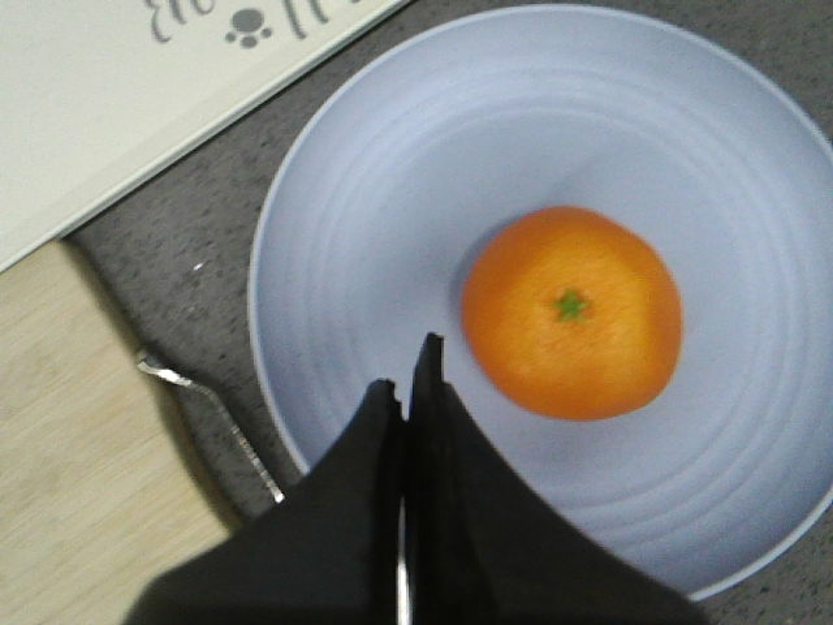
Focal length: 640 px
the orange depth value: 196 mm
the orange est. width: 72 mm
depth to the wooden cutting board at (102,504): 245 mm
